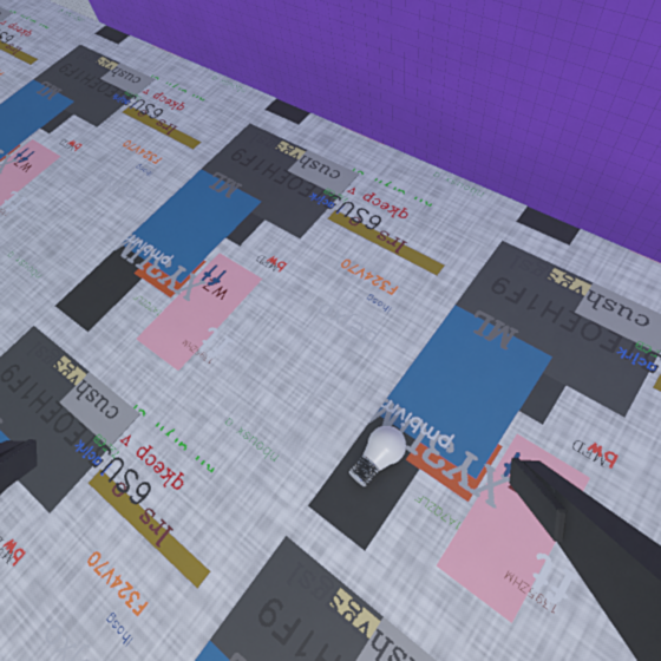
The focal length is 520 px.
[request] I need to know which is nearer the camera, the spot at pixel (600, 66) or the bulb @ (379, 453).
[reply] Pretty sure it's the bulb @ (379, 453).
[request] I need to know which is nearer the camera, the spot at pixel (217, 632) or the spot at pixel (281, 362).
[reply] Pretty sure it's the spot at pixel (217, 632).
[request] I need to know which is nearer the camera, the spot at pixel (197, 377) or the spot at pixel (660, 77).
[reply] Pretty sure it's the spot at pixel (197, 377).
